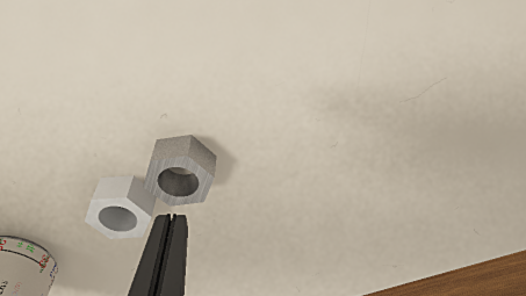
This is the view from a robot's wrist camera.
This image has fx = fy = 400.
Prompt: Compute the distance along the gripper's forward axis from the finger tips to the nut at (120, 217). Report lengths in m. Tell me briefly.
Response: 0.075 meters.

Prompt: Q: lateral offset of the point at (426, 224) from the end effector's fingertips. Report lengths in m. Tell me briefly.
Response: Estimate: 0.131 meters right.

Prompt: What forward advance puts the fingertips level with the nut at (177, 182) in m? Tell me briefly.
Response: Close to 0.075 meters.

Prompt: Horizontal alignment with the nut at (120, 217) requires moving which way, left or right? Tell me briefly.
Response: From what I can see, left.

Prompt: How far should the end effector advance along its axis to be level with the point at (426, 224) in m? Tell me briefly.
Response: 0.083 meters ahead.

